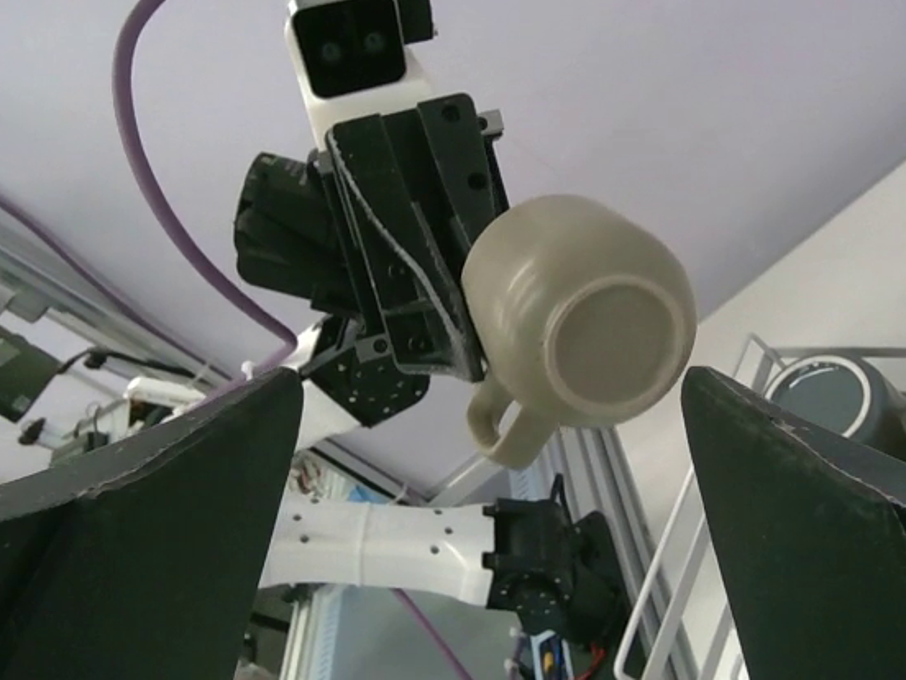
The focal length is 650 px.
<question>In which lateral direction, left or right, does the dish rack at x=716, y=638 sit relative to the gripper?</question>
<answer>right</answer>
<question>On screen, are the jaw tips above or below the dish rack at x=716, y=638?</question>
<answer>above</answer>
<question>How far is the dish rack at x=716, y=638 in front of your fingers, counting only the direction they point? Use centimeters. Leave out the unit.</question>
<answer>3</answer>
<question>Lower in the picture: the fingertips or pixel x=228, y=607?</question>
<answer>pixel x=228, y=607</answer>
